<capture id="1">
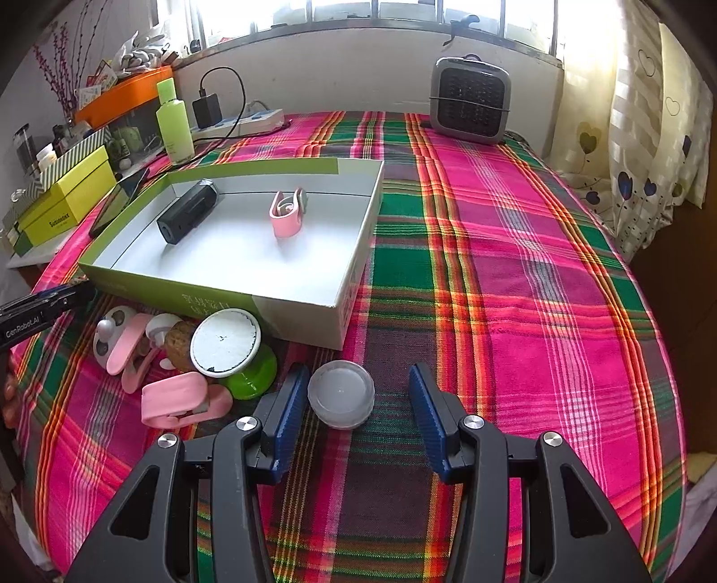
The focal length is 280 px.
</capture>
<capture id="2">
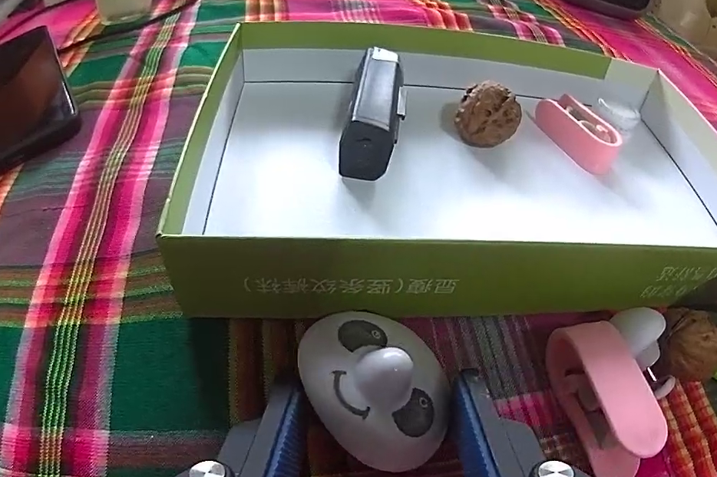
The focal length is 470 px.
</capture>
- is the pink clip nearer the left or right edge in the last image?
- Right
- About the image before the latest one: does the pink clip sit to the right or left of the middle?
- Left
